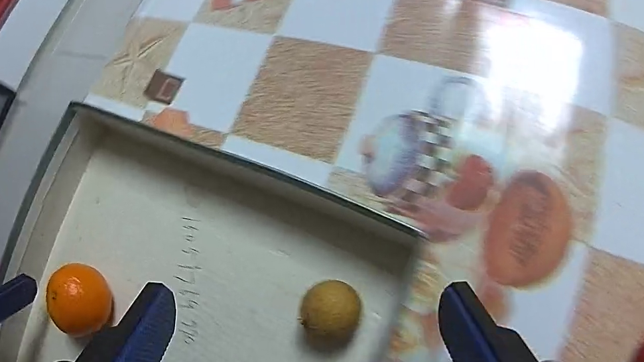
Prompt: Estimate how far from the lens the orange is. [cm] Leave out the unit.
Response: 17.3

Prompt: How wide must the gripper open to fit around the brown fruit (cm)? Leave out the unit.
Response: 2.4

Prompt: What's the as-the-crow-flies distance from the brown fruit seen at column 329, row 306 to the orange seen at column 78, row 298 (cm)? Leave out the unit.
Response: 12.4

